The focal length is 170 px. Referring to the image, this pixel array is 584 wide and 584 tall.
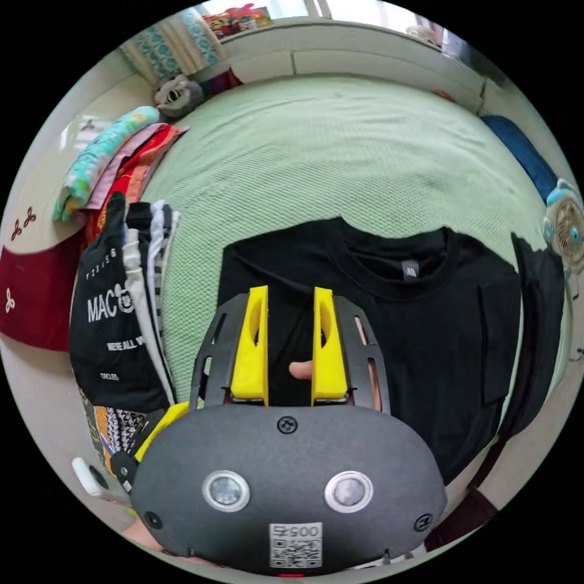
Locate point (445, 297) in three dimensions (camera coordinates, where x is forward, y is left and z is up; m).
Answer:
(0.197, -0.231, -0.002)

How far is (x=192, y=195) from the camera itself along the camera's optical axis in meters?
0.337

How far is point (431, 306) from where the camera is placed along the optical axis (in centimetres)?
20.0

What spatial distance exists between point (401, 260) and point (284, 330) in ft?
0.653

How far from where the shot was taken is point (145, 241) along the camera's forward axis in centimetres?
24.1

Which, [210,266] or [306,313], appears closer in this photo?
[306,313]

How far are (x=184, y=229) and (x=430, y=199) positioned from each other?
1.672 feet

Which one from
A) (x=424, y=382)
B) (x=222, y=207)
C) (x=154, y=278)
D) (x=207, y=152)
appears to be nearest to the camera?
(x=424, y=382)

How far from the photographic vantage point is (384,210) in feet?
0.796

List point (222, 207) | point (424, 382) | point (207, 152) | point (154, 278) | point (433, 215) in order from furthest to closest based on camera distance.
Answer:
point (207, 152) > point (222, 207) > point (154, 278) > point (433, 215) > point (424, 382)

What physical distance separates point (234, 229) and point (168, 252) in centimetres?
16.9

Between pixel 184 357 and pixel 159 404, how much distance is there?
0.114 meters

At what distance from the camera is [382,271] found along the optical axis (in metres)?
0.222

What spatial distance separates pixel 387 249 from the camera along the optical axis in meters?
0.225

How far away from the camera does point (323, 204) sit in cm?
26.2

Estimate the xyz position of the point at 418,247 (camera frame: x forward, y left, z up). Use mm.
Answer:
(210, -188, 72)

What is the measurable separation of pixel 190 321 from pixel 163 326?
0.288ft

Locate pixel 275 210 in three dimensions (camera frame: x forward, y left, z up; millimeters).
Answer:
(276, 31, 150)

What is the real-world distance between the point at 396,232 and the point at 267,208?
22.4 centimetres

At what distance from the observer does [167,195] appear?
1.242 ft

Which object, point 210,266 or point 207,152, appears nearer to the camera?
point 210,266

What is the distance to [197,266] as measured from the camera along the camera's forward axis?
28.5 centimetres
